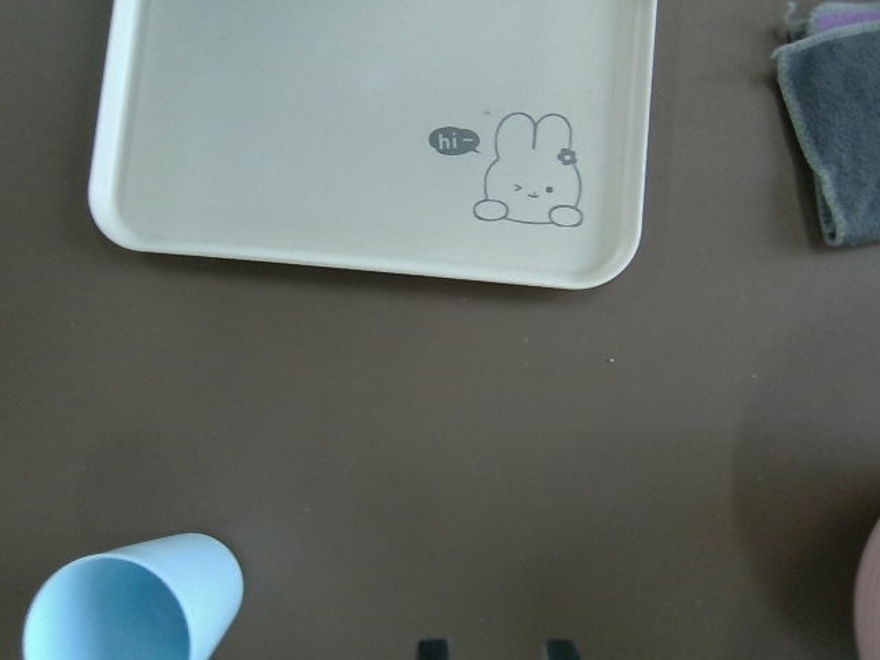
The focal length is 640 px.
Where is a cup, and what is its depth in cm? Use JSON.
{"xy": [160, 598], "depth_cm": 34.4}
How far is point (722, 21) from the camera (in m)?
0.35
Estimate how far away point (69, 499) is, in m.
0.36
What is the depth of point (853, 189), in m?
0.33
